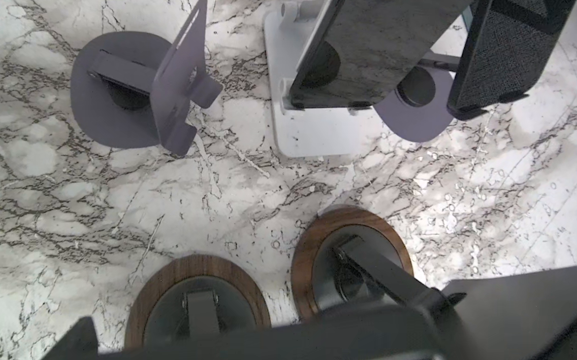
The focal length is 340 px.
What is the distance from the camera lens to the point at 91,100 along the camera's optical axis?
8.35 inches

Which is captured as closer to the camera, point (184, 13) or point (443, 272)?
point (184, 13)

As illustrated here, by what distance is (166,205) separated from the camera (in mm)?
227

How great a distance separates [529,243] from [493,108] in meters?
0.109

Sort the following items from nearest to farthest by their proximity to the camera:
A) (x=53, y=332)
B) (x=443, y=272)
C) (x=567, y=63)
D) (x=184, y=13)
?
1. (x=53, y=332)
2. (x=184, y=13)
3. (x=443, y=272)
4. (x=567, y=63)

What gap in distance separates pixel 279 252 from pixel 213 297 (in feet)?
0.194

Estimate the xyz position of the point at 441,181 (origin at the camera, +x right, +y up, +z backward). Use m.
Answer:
(0.120, 0.002, -0.309)

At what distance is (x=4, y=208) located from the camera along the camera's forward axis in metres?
0.189

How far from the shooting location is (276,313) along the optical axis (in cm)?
24.8

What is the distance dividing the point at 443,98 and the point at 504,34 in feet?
0.331

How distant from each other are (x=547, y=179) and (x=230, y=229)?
0.287m

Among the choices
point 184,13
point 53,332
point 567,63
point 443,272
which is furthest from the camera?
point 567,63

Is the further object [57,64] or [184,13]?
[184,13]

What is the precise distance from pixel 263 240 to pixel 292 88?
10.1 cm

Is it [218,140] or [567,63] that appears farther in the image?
[567,63]

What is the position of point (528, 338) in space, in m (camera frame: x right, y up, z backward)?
(0.076, -0.048, -0.135)

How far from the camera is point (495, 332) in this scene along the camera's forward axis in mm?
151

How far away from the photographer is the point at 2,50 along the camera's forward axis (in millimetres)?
194

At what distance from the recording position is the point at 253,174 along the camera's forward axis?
0.826 ft

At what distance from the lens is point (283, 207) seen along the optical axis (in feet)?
0.844

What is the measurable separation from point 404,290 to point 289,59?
0.163 metres

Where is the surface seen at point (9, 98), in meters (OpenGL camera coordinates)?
(-0.187, 0.050, -0.194)

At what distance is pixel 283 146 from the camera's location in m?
0.256
